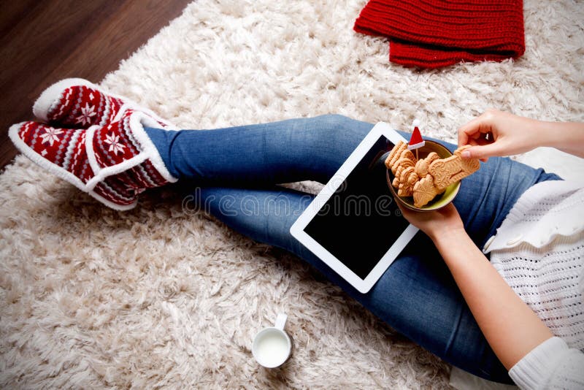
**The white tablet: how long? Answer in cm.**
23.6

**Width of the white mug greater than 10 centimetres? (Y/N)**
N

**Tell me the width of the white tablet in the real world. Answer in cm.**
16.5

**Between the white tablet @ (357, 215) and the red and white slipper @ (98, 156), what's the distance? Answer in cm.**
45.2

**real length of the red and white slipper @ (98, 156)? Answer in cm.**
29.7

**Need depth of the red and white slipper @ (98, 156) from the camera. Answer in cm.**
72.8

